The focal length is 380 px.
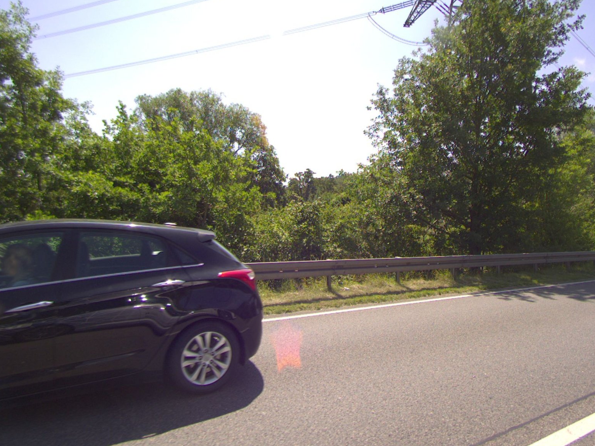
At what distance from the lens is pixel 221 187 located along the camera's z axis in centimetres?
1075

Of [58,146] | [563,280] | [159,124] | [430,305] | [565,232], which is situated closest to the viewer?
[430,305]

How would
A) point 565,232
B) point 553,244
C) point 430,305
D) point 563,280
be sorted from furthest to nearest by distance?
1. point 565,232
2. point 553,244
3. point 563,280
4. point 430,305

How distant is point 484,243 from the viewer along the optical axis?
551 inches

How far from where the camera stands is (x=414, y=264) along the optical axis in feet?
29.1

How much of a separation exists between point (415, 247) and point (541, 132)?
6430 mm

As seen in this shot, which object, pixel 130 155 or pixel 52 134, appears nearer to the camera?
pixel 52 134

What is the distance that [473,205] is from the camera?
14061mm

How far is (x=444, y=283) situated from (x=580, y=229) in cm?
1429

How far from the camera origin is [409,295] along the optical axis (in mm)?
7863

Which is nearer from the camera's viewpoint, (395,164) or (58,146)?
(58,146)

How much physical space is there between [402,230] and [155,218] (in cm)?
1044

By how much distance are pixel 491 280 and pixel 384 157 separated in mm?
7048

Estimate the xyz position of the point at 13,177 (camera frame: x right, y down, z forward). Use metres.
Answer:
(-7.46, -1.15, 9.91)

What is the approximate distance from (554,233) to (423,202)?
368 inches

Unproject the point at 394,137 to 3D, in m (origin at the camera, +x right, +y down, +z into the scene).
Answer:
(3.63, -3.10, 14.28)

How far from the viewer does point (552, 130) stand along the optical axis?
15.2 m

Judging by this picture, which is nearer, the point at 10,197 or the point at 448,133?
the point at 10,197

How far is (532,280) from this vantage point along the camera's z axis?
33.7 feet

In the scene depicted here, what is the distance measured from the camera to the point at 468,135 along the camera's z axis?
11184 mm

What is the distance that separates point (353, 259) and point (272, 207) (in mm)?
4927

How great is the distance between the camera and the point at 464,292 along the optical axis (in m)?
8.39

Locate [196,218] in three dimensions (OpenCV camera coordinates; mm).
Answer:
(-3221, -126, 12004)
